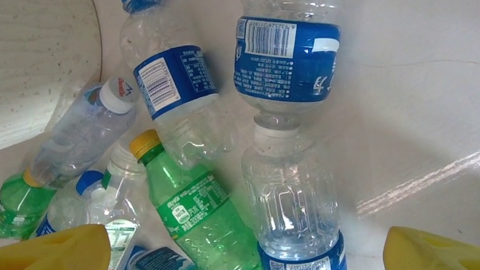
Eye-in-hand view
Input: How far is the green bottle @ (197, 217) from where the fingertips are?
[A] 16 cm
[B] 26 cm
[C] 40 cm
Output: A
Input: What's the spacing between the jaw tips and the blue-labelled bottle @ (290, 201)?
[A] 11 cm
[B] 25 cm
[C] 114 cm
[D] 53 cm
Output: A
